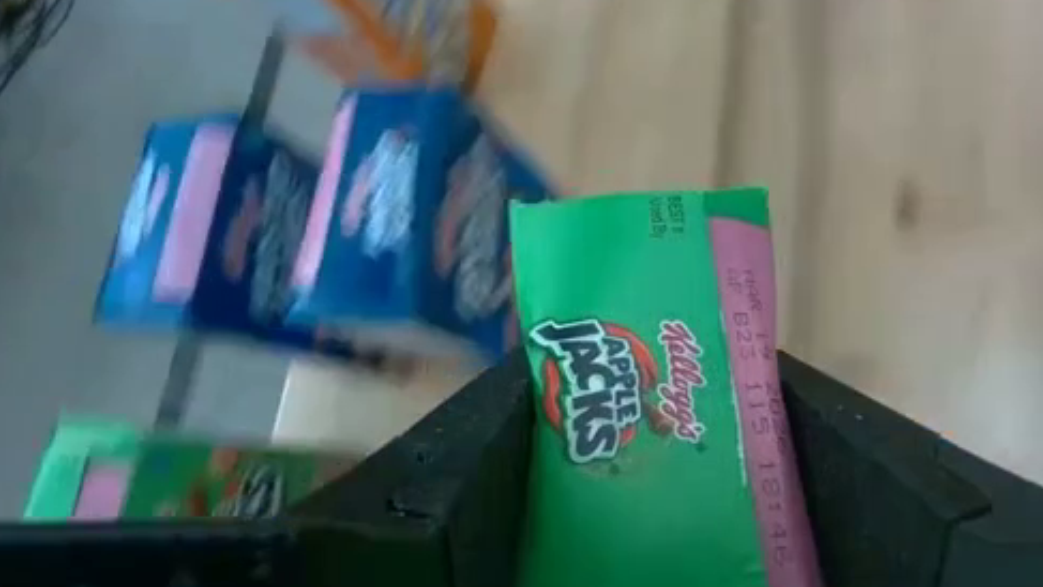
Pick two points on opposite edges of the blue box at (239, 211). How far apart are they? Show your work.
True span ≈ 6.6 cm
Edge pixels: (223, 333), (251, 131)
Span in the image = √((251 - 223)² + (333 - 131)²) = 204 px
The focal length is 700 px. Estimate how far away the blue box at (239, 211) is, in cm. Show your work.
Distance from the camera = focal length · true span / span in the image = 700 · 6.6 / 204 = 22.6 cm
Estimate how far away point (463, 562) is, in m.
0.07
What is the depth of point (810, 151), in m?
0.33
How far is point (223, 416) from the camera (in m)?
1.44
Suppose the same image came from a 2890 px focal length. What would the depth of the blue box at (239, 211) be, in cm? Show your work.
Distance from the camera = focal length · true span / span in the image = 2890 · 6.6 / 204 = 93.5 cm
